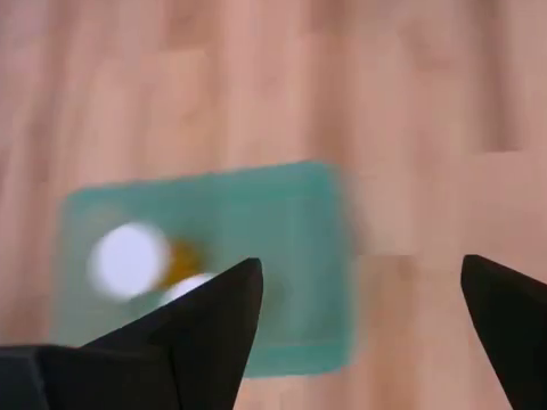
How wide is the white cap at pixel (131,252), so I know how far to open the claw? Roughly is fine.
0.05 metres.

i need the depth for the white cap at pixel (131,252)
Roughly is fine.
0.23 metres.

